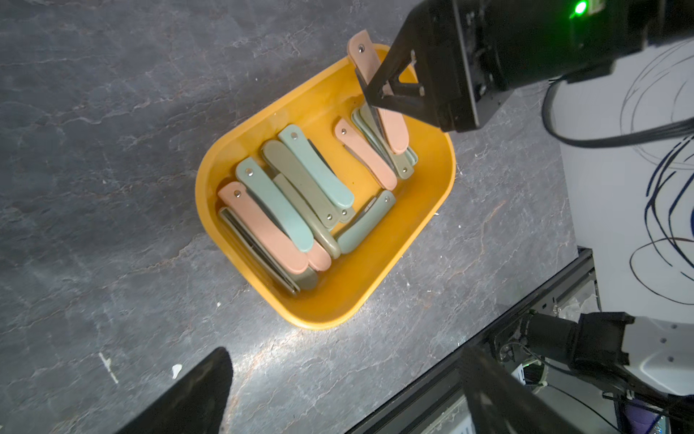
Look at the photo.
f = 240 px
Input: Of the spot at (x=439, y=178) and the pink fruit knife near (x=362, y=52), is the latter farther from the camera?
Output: No.
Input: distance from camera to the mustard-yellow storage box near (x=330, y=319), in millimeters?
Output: Depth: 198 millimeters.
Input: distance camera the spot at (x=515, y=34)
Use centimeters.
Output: 11.8 centimeters or so.
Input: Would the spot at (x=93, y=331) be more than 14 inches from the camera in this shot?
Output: No.
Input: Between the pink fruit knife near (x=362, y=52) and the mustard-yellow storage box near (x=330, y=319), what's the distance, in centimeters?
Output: ~20.8 centimeters
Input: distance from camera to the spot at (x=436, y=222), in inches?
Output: Close to 13.7 inches.
